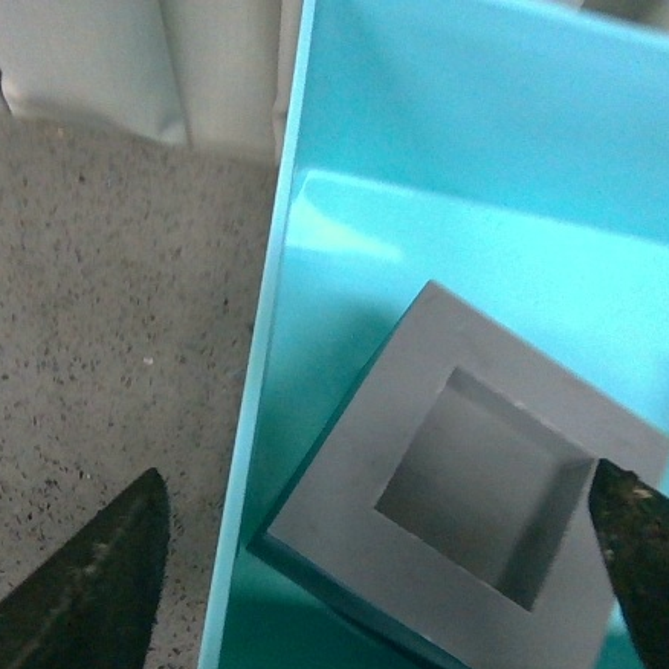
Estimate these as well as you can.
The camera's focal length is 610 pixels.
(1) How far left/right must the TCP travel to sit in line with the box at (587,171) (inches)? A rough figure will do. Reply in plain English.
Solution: 5 inches right to line up with the box at (587,171).
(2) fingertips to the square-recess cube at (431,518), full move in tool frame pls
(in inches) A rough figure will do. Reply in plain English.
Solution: Roughly 1 inch right, 2 inches down and 2 inches forward.
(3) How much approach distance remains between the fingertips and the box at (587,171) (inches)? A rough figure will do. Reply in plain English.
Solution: Roughly 8 inches ahead of the tips.
